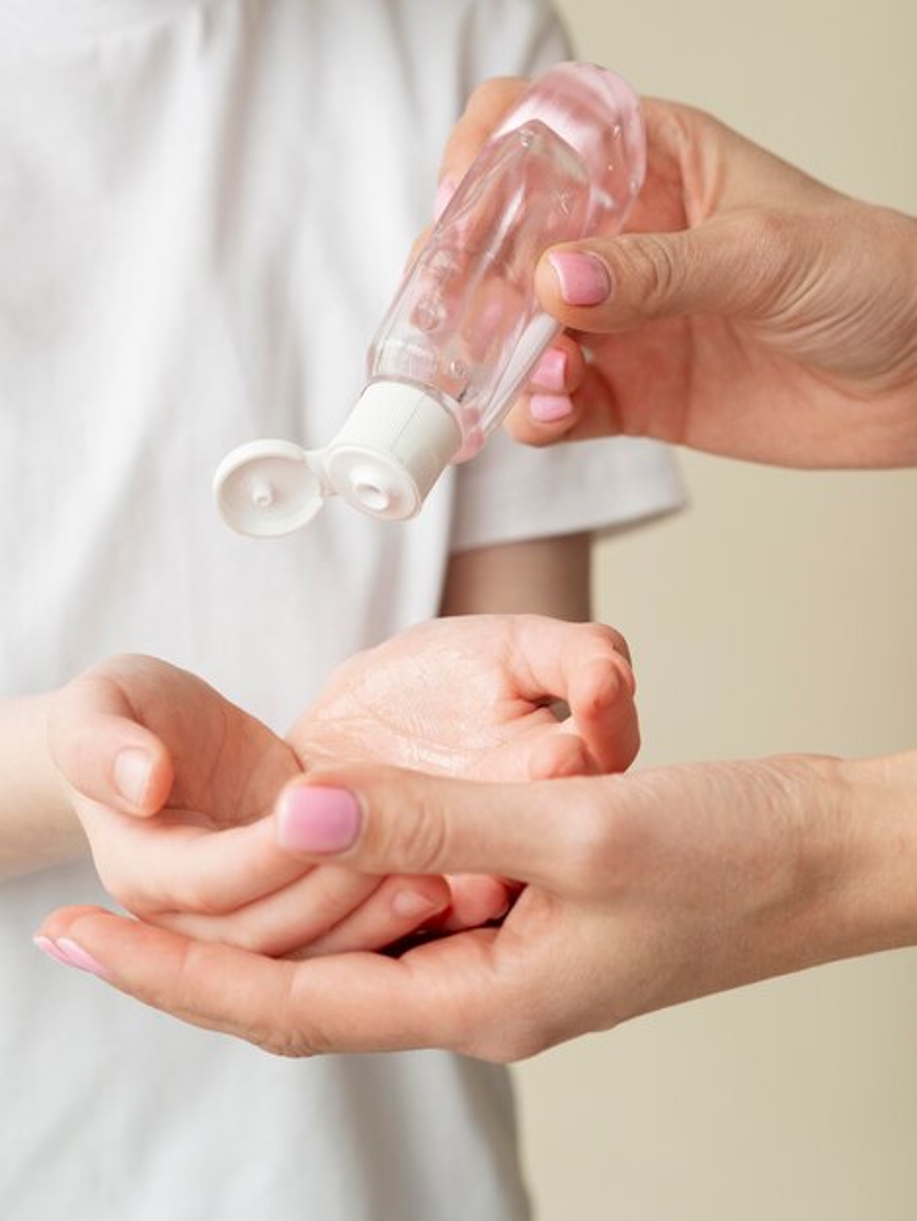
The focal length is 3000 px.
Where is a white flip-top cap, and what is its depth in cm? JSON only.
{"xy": [346, 467], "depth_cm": 58.1}
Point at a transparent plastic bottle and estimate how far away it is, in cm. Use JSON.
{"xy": [461, 311], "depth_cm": 61.7}
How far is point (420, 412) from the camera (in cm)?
57.9
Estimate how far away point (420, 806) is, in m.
0.529
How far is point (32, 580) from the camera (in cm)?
68.4
